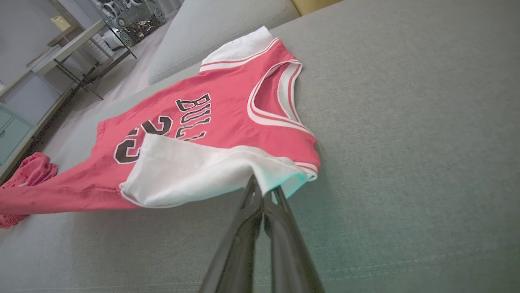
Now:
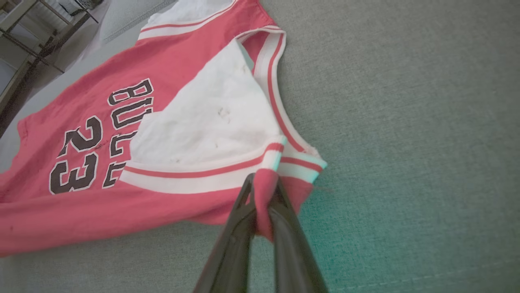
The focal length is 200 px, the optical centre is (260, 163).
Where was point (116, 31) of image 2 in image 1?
[165, 64]
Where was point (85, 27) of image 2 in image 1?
[125, 61]
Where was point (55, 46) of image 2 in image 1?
[97, 75]
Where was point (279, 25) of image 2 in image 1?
[298, 59]
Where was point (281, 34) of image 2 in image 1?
[298, 64]
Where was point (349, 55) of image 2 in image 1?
[345, 78]
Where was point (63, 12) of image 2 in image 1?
[107, 48]
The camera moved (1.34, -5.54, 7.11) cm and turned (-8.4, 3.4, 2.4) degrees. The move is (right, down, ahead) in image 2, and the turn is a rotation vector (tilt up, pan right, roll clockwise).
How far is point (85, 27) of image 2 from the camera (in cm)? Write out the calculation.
In image 1: (125, 61)
Lens distortion: too large to triangulate
Estimated depth ≈ 199.1 cm
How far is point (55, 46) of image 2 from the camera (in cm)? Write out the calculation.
In image 1: (97, 75)
Lens distortion: too large to triangulate
Estimated depth ≈ 180.6 cm
